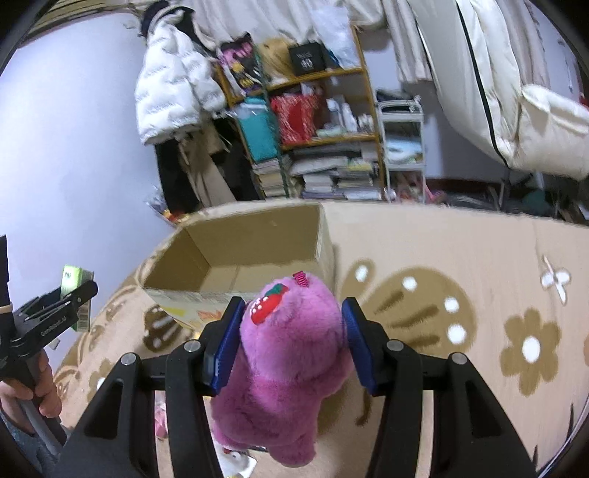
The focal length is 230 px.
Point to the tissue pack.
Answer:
(76, 279)

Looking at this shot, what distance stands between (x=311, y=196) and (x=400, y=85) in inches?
31.67

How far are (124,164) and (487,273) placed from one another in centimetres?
157.7

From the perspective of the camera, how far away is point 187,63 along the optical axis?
73.5cm

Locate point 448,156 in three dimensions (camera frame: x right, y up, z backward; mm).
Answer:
(891, 500, -1008)

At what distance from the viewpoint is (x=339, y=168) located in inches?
42.54

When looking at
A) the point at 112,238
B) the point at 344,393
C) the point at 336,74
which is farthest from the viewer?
the point at 112,238

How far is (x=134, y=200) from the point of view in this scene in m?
1.099

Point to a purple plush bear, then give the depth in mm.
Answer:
[291, 353], 82 mm

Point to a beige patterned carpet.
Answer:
(460, 265)

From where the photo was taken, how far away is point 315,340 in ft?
0.278

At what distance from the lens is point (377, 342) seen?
7.6 cm

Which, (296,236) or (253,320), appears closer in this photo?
(253,320)

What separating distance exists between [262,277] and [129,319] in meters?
0.315

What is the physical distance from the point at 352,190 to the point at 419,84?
0.715 meters

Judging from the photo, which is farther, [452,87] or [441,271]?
[452,87]

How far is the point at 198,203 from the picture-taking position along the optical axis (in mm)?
1226

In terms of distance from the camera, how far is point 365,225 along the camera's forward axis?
421mm

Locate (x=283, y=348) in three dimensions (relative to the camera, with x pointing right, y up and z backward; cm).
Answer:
(-0.4, -4.1, -8.2)

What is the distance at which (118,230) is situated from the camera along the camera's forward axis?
1.029m
